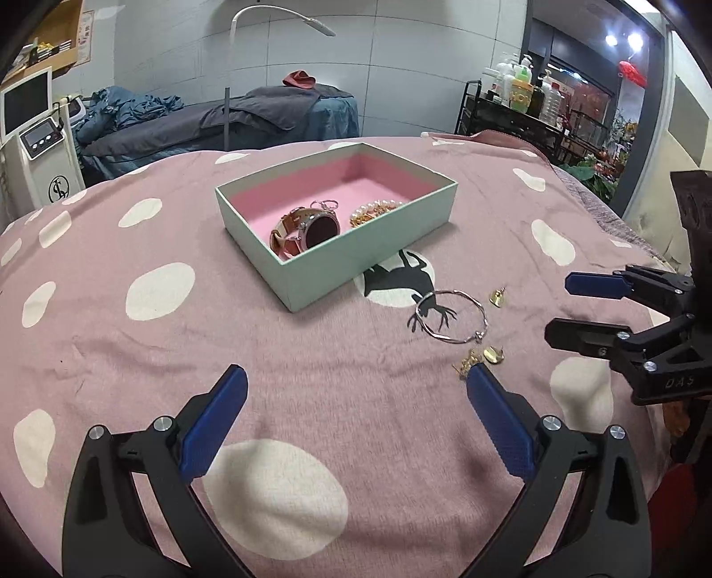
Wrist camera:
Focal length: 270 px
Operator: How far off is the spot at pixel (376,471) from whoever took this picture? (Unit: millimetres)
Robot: 111 mm.
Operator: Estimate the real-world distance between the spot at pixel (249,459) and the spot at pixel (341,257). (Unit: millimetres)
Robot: 144 mm.
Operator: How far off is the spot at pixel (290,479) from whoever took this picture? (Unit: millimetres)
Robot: 99 mm.
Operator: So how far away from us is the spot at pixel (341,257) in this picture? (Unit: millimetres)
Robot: 195 mm.
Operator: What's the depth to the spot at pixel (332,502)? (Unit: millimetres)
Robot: 91 mm.
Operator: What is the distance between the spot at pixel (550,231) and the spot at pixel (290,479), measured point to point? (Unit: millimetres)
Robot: 354 mm.
